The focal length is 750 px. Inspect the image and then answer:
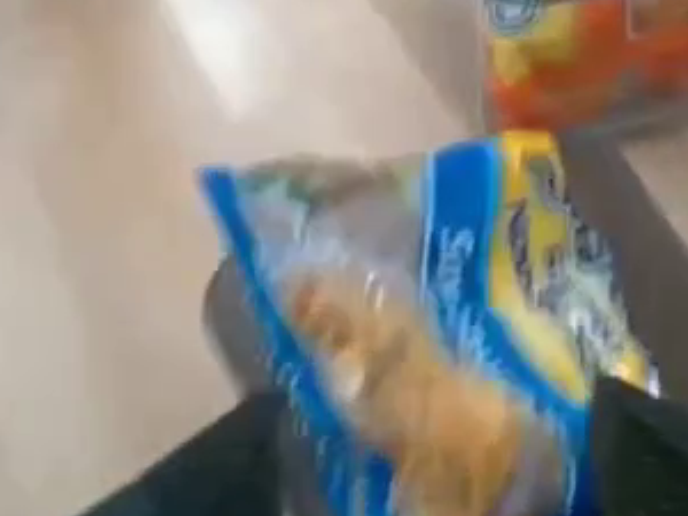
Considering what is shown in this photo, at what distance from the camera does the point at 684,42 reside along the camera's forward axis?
308mm

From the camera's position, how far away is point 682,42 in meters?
0.31

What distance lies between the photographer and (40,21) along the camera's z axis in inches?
17.55

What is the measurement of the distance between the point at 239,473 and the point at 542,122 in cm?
28.3

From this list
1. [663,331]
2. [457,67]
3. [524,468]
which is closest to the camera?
[524,468]

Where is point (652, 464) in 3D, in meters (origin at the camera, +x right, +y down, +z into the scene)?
(0.036, 0.024, 0.084)

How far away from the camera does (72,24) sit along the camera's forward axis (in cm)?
44.1

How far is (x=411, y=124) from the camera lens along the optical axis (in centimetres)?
37.2

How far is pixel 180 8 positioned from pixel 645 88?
260 mm

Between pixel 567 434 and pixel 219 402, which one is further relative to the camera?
pixel 219 402

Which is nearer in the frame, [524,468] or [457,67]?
[524,468]

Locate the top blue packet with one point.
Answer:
[423, 377]

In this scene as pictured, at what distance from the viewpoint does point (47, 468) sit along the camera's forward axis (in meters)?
0.30

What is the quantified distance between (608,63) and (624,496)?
25.6 centimetres

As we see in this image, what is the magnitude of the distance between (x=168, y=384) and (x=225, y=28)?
210 millimetres

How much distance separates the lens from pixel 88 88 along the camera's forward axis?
0.41 m

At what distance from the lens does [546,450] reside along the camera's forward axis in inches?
6.71

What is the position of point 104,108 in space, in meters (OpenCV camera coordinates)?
(-0.127, -0.079, 0.404)
